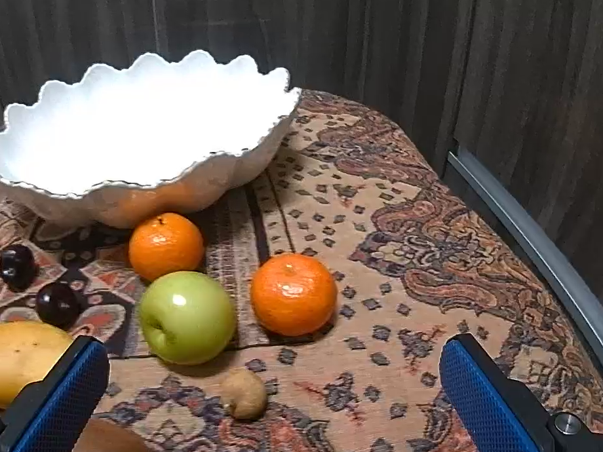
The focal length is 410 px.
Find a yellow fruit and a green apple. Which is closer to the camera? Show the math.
Yellow fruit: pixel (10, 356), depth: about 15.8 cm
Green apple: pixel (185, 311), depth: about 18.0 cm
Depths: 15.8 < 18.0
Answer: yellow fruit
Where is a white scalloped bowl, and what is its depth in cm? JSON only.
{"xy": [116, 149], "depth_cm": 37.8}
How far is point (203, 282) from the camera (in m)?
0.192
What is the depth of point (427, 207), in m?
0.306
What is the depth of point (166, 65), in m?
0.433
